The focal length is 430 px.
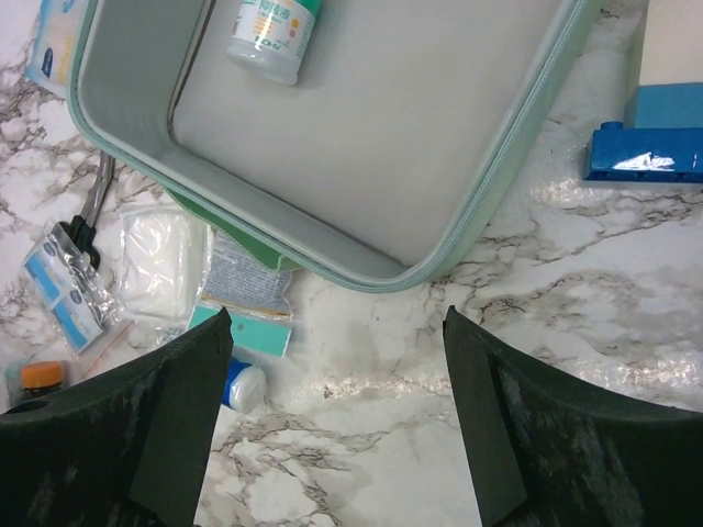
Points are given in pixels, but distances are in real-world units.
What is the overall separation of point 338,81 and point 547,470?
25.8cm

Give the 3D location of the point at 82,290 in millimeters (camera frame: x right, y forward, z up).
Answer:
(-237, 372, -21)

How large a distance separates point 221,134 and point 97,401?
0.884 feet

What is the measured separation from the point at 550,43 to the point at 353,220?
0.15 meters

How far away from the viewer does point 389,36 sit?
26.0cm

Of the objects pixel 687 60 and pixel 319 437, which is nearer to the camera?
pixel 687 60

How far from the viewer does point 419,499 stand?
27.3 cm

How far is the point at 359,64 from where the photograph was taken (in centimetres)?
26.9

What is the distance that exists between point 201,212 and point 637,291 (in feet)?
0.79

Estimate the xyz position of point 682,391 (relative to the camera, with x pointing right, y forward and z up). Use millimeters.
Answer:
(167, 217, -64)

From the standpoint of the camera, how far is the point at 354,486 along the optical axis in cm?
29.0

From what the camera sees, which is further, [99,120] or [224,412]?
[224,412]

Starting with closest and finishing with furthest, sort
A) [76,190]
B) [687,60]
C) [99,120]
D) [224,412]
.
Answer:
[687,60]
[99,120]
[224,412]
[76,190]

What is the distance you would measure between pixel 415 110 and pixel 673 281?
16.7 centimetres

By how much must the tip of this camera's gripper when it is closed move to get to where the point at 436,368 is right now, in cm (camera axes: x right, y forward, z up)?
(5.6, 11.6, -4.3)

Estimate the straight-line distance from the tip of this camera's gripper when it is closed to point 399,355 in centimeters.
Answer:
13.5

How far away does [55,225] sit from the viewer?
38.0cm

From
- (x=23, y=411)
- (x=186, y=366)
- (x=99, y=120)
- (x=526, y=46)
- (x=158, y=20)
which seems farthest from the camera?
(x=158, y=20)

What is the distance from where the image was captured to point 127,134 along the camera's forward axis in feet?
0.90

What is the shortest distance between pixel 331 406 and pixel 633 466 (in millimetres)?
257

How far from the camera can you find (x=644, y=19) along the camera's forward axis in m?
0.20

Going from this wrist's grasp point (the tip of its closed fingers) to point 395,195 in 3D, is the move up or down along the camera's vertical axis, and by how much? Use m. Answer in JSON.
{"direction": "up", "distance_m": 0.063}

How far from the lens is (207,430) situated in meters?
0.12

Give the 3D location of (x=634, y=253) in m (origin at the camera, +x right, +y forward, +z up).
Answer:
(0.146, 0.222, 0.007)

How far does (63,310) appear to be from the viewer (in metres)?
0.38

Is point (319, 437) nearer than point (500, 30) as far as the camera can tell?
No

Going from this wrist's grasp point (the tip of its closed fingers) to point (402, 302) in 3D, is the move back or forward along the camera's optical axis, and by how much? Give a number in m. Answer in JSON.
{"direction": "forward", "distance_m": 0.122}
